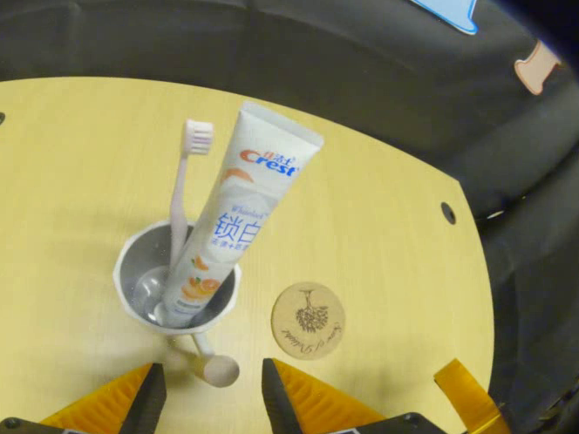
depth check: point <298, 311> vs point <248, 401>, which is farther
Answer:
point <298, 311>
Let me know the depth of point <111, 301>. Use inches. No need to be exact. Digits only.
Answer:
8
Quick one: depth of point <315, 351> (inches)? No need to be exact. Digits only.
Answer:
11
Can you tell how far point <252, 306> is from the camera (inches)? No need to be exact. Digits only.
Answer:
11
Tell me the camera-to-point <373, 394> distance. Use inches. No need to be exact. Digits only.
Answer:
11
